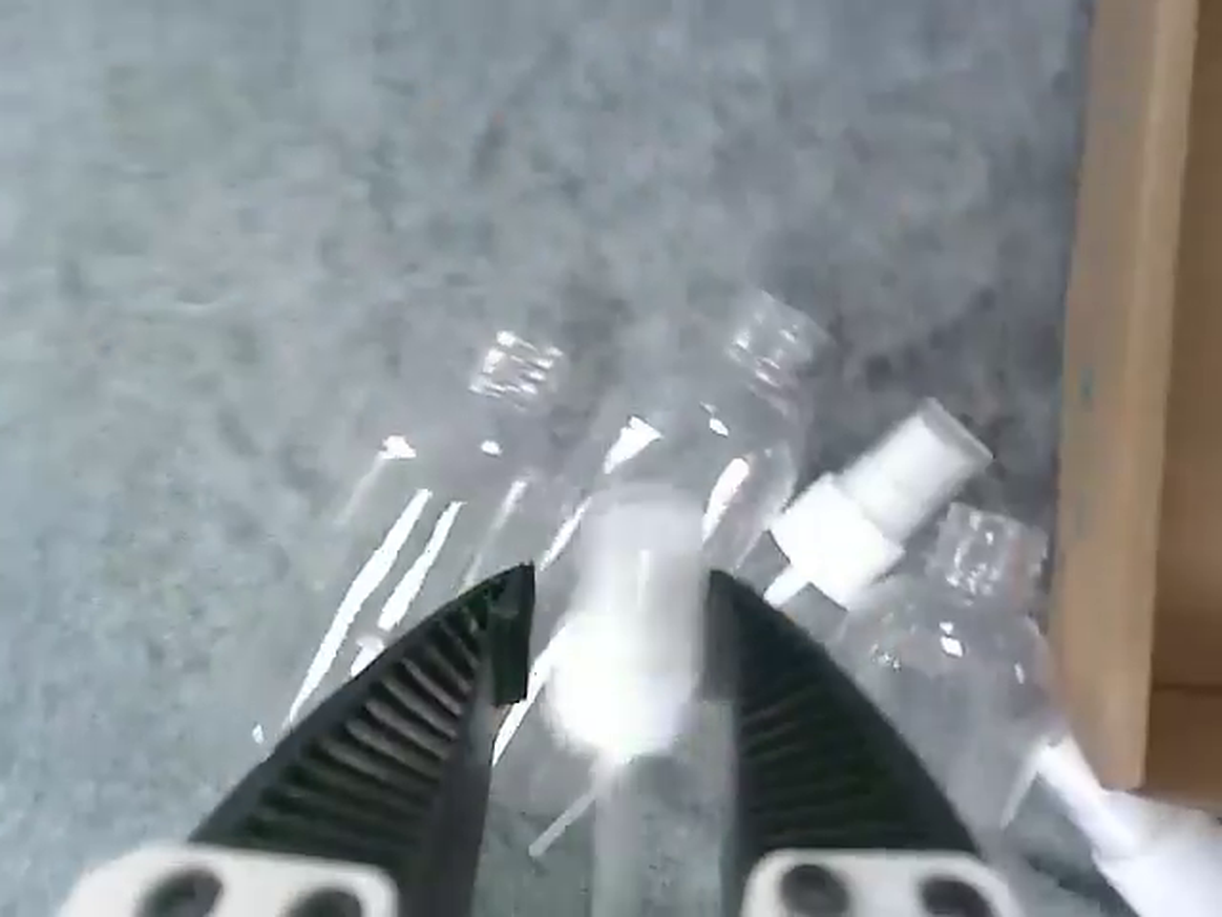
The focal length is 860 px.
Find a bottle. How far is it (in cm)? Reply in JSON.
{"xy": [837, 539], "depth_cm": 18.6}
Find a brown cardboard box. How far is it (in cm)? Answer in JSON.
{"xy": [1169, 692], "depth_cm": 17.2}
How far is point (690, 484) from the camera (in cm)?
20.5
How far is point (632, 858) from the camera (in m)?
0.212
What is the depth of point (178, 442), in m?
0.252
